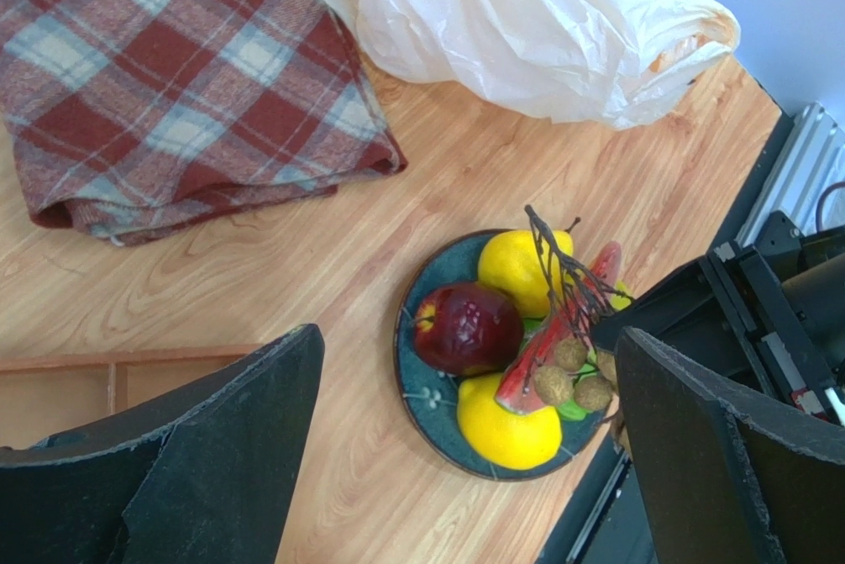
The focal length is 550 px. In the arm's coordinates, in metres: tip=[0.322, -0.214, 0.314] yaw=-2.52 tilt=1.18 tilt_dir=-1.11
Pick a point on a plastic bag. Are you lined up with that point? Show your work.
Plastic bag: at (577, 43)
Spot straight below the gripper: (327, 396)
Error right in the image: about 0.111 m
Error up in the image: about 0.210 m
Image right, in the arm's axes = (cos(yaw), sin(yaw)) = (cos(-2.52), sin(-2.52)) = (-0.813, -0.582)
Image up, in the arm's axes = (-sin(yaw), cos(yaw)) = (0.582, -0.813)
Move = error right * image right + error up * image up = 0.111 * (-0.813, -0.582) + 0.210 * (0.582, -0.813) = (0.032, -0.235) m
Goal = tip + move = (0.322, -0.214) + (0.032, -0.235) = (0.354, -0.449) m
Distance to move = sqrt(0.032^2 + (-0.235)^2) = 0.237 m
Lined up (within 0.02 m)? 0.237 >= 0.02, so no
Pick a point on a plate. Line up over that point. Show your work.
Plate: at (427, 385)
Spot straight below the gripper: (327, 396)
Error right in the image: about 0.076 m
Error up in the image: about 0.010 m
Image right, in the arm's axes = (cos(yaw), sin(yaw)) = (cos(-2.52), sin(-2.52)) = (-0.813, -0.582)
Image up, in the arm's axes = (-sin(yaw), cos(yaw)) = (0.582, -0.813)
Move = error right * image right + error up * image up = 0.076 * (-0.813, -0.582) + 0.010 * (0.582, -0.813) = (-0.056, -0.052) m
Goal = tip + move = (0.322, -0.214) + (-0.056, -0.052) = (0.266, -0.266) m
Distance to move = sqrt((-0.056)^2 + (-0.052)^2) = 0.076 m
Already lined up (within 0.02 m)? 0.076 >= 0.02, so no
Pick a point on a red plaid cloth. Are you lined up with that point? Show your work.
Red plaid cloth: at (192, 110)
Spot straight below the gripper: (327, 396)
Error right in the image: about -0.118 m
Error up in the image: about 0.199 m
Image right, in the arm's axes = (cos(yaw), sin(yaw)) = (cos(-2.52), sin(-2.52)) = (-0.813, -0.582)
Image up, in the arm's axes = (-sin(yaw), cos(yaw)) = (0.582, -0.813)
Move = error right * image right + error up * image up = -0.118 * (-0.813, -0.582) + 0.199 * (0.582, -0.813) = (0.212, -0.093) m
Goal = tip + move = (0.322, -0.214) + (0.212, -0.093) = (0.534, -0.307) m
Distance to move = sqrt(0.212^2 + (-0.093)^2) = 0.232 m
Lined up (within 0.02 m)? 0.232 >= 0.02, so no
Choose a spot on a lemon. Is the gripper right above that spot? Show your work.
Lemon: at (514, 440)
Spot straight below the gripper: (327, 396)
Error right in the image: about 0.132 m
Error up in the image: about -0.031 m
Image right, in the arm's axes = (cos(yaw), sin(yaw)) = (cos(-2.52), sin(-2.52)) = (-0.813, -0.582)
Image up, in the arm's axes = (-sin(yaw), cos(yaw)) = (0.582, -0.813)
Move = error right * image right + error up * image up = 0.132 * (-0.813, -0.582) + (-0.031) * (0.582, -0.813) = (-0.125, -0.052) m
Goal = tip + move = (0.322, -0.214) + (-0.125, -0.052) = (0.197, -0.266) m
Distance to move = sqrt((-0.125)^2 + (-0.052)^2) = 0.135 m
Lined up (within 0.02 m)? 0.135 >= 0.02, so no
